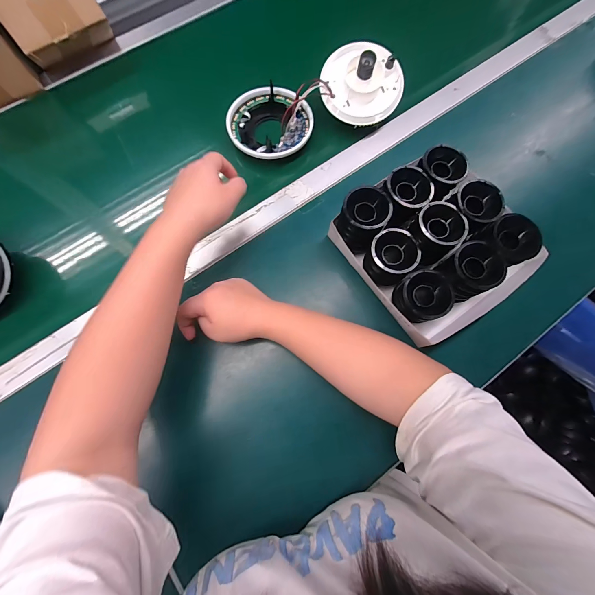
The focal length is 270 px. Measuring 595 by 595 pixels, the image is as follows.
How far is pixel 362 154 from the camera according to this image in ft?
1.444

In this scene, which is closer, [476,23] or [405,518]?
[405,518]

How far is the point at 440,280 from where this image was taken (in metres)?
0.324

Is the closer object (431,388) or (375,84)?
(431,388)

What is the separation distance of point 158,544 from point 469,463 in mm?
267

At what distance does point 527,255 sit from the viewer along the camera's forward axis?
32.2cm

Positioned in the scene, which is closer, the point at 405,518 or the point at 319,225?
the point at 405,518

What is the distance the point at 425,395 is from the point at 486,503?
0.090 m

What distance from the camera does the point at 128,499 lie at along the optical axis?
0.209 meters

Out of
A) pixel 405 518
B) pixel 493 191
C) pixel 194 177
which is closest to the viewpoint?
pixel 405 518

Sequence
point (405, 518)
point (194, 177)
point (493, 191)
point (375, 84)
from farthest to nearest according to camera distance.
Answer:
point (375, 84) > point (493, 191) > point (194, 177) > point (405, 518)

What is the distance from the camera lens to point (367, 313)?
0.391m

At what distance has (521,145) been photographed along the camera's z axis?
18.81 inches

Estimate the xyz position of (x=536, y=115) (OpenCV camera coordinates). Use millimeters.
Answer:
(436, -332, 498)

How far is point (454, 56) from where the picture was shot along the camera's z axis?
4.646 feet

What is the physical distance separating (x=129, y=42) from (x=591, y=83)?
86.8 centimetres

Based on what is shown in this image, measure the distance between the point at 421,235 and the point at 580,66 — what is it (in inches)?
22.50

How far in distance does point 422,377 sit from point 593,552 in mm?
144

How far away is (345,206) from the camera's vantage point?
0.327 metres

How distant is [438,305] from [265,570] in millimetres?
302

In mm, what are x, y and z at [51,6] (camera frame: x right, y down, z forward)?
(-370, -437, 408)

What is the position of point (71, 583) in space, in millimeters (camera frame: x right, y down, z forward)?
(-133, 168, 159)

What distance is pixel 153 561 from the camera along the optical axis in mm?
224
